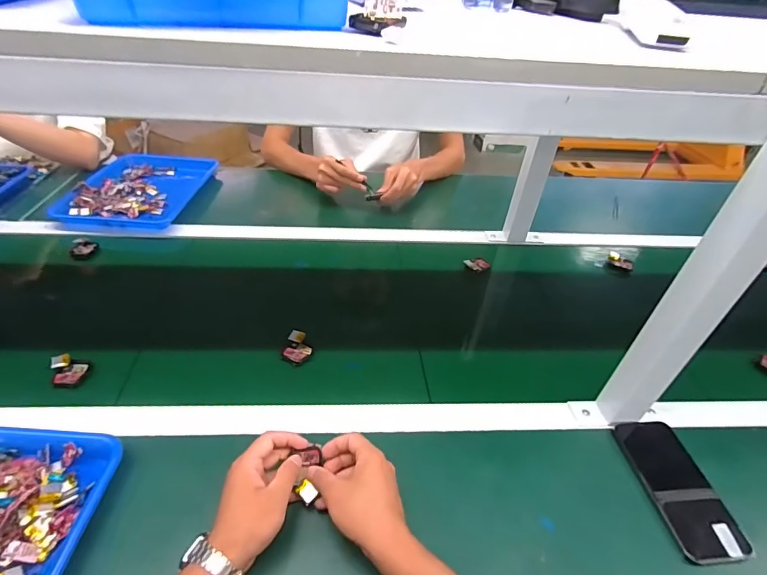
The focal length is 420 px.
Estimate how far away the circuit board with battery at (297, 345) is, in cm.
63.2
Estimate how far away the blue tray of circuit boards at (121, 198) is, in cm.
91.9
